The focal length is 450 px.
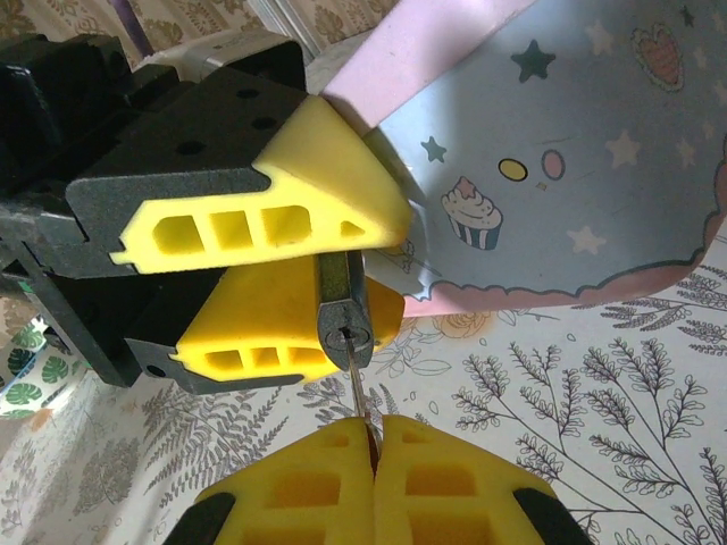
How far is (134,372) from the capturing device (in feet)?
0.44

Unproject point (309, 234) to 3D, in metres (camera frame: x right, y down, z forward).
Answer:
(-0.013, -0.008, 0.100)

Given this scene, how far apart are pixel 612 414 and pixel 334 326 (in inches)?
4.41

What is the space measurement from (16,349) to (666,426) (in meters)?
0.56

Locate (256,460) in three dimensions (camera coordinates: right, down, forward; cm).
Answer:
(-5.9, 10.0, 23.4)

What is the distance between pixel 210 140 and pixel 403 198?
47mm

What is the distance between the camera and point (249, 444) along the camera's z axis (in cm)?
24.4

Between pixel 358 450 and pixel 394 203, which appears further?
pixel 394 203

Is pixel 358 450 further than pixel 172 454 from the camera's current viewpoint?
No

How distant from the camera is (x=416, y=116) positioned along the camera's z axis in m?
0.10

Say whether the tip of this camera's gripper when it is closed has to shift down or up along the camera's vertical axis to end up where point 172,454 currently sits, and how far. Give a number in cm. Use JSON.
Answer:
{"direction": "down", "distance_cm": 7.9}

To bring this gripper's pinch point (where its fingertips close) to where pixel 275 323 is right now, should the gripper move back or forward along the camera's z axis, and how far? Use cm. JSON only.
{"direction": "forward", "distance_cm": 3.0}

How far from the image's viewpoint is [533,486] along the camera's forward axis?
6.4cm

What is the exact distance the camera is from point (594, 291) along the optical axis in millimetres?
94

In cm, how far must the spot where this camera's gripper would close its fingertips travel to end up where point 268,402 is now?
17.8

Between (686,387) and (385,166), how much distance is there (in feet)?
0.41

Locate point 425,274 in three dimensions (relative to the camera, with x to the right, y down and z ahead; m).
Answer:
(0.016, 0.001, 0.125)

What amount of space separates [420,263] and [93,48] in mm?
100

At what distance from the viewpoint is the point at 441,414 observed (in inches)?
7.47

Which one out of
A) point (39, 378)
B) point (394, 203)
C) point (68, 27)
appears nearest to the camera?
point (394, 203)

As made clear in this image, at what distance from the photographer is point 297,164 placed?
0.09m

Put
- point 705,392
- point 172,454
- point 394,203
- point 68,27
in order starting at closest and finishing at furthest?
point 394,203, point 705,392, point 172,454, point 68,27

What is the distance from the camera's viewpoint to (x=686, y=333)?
0.511 feet

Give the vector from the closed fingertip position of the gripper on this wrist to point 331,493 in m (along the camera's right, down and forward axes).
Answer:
(-0.007, 0.000, -0.021)

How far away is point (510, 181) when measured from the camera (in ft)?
0.30

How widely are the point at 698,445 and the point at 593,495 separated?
3.5 cm

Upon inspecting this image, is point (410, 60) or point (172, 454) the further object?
point (172, 454)
